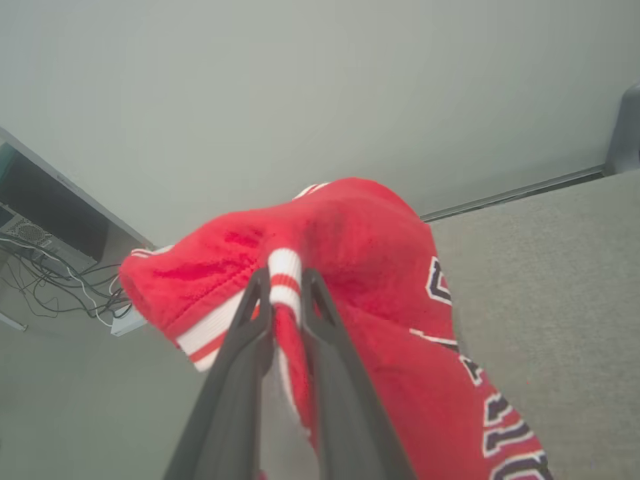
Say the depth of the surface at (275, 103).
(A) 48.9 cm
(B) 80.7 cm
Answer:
(A)
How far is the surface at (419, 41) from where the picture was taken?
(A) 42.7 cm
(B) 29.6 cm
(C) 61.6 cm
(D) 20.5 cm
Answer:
(A)
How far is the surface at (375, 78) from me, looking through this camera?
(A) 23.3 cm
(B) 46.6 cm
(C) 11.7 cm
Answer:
(B)
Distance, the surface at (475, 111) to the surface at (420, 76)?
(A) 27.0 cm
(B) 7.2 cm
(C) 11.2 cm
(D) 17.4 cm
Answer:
(C)
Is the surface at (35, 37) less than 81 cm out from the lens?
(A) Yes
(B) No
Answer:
(A)
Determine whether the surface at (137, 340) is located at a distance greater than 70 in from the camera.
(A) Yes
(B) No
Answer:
(B)
